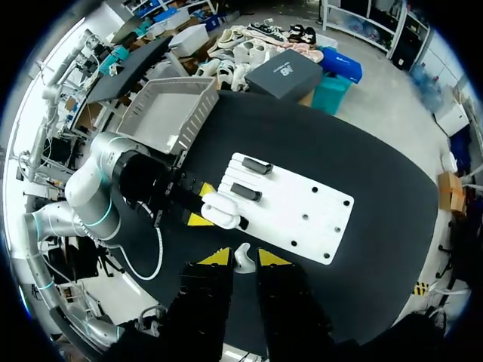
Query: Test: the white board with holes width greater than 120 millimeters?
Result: Yes.
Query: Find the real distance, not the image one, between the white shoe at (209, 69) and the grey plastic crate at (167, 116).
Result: 483 millimeters.
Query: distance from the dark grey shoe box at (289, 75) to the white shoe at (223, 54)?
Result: 523 millimeters.
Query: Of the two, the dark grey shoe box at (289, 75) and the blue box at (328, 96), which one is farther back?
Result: The blue box.
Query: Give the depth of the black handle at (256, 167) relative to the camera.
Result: 330 millimeters.
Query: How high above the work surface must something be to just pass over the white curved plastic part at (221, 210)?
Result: 171 millimeters.
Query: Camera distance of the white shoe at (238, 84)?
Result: 657 millimeters.
